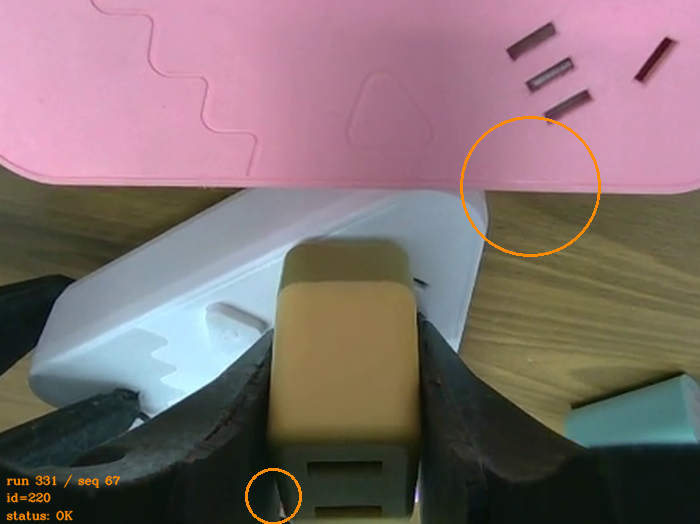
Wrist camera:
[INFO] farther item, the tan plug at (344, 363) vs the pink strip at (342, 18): the tan plug
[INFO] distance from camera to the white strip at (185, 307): 149 millimeters
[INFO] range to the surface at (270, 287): 141 millimeters
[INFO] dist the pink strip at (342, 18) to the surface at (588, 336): 132 millimeters
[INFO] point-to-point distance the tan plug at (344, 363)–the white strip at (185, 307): 54 millimeters
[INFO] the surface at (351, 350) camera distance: 112 millimeters
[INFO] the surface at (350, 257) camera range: 126 millimeters
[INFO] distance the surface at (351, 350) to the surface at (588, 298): 90 millimeters
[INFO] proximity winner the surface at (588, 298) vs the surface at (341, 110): the surface at (341, 110)
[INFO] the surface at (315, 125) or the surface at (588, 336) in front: the surface at (315, 125)
